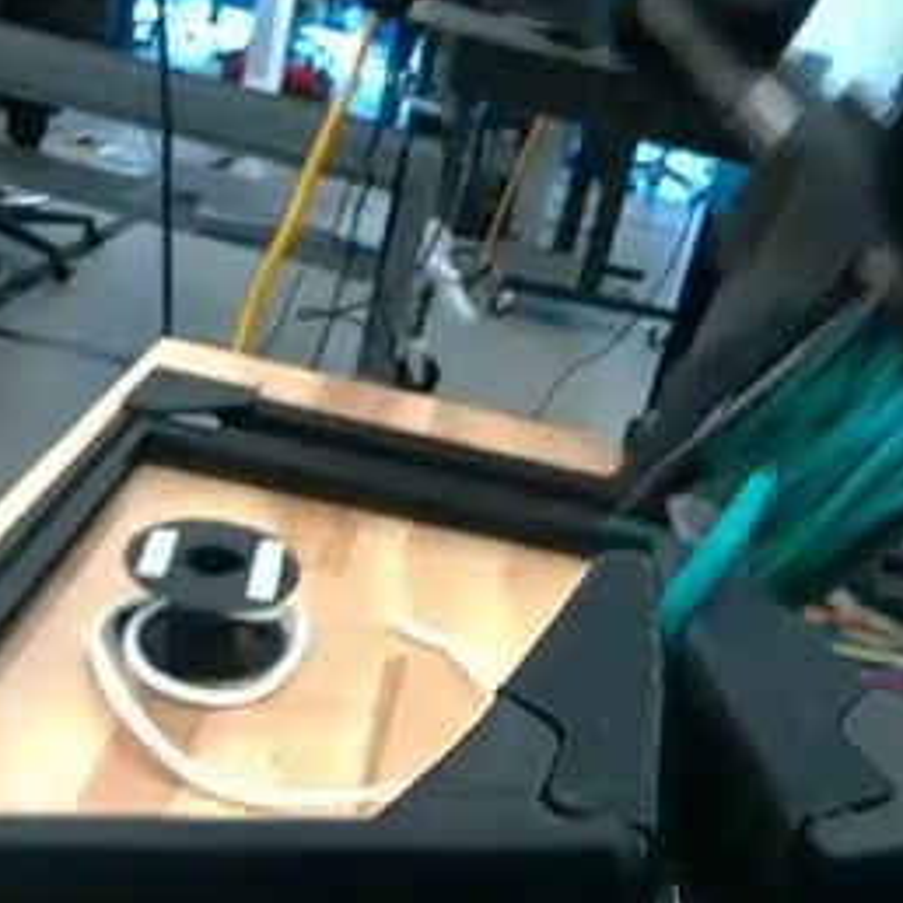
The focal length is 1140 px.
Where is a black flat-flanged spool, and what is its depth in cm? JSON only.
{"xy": [211, 568], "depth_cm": 44.4}
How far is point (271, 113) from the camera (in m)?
2.013
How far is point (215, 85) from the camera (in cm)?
202.1
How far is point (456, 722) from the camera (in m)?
0.441
